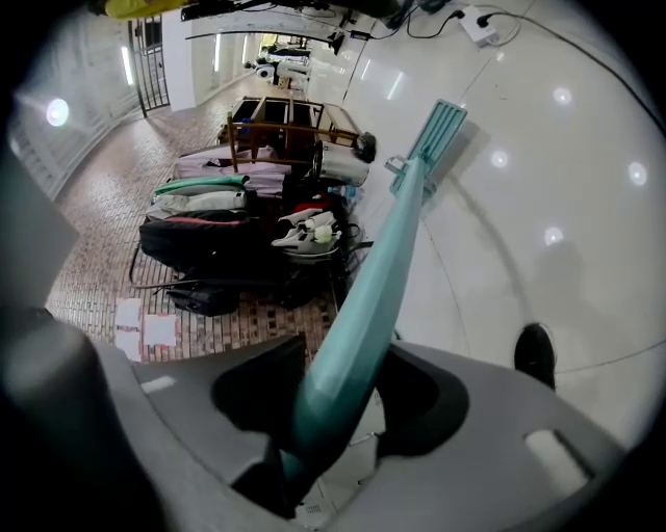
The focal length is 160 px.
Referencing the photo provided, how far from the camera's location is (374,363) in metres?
0.07

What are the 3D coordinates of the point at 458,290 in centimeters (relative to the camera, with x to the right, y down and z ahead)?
(38.0, 8.5, 40.4)

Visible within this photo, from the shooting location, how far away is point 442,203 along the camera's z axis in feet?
1.45

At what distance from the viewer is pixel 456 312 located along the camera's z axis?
1.326ft

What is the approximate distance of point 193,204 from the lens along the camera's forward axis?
0.61m

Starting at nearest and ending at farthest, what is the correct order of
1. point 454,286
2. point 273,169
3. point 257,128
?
point 454,286 < point 257,128 < point 273,169

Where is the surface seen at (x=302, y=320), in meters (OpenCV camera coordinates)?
(-0.210, 0.381, 0.987)

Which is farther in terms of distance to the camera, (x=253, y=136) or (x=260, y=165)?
(x=260, y=165)

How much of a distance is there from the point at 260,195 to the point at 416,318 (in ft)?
4.25

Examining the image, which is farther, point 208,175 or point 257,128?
point 208,175

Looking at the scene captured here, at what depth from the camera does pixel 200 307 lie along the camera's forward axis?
581 mm

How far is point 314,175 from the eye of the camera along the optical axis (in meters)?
0.85

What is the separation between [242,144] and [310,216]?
0.87m

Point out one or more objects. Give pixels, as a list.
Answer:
- glossy white tile floor [540, 207]
- wooden rack [287, 121]

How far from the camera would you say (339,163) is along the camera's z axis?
758mm

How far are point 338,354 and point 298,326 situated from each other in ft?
3.26

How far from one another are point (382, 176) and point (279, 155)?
853mm

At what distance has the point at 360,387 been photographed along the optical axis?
0.210ft
